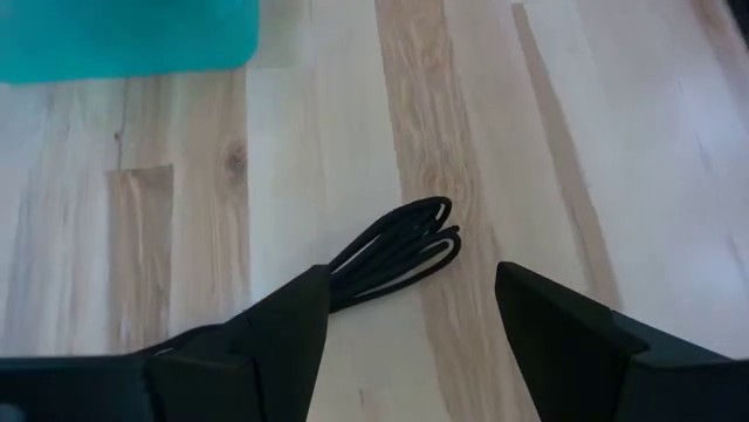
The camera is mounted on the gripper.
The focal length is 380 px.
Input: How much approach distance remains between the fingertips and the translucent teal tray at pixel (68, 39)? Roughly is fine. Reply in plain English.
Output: Along where the gripper points, the separation between its tips and the translucent teal tray is 126 mm.
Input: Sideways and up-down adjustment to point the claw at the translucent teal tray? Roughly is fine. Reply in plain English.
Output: Lining up the fingers on the translucent teal tray means moving them 179 mm to the left and 75 mm up.
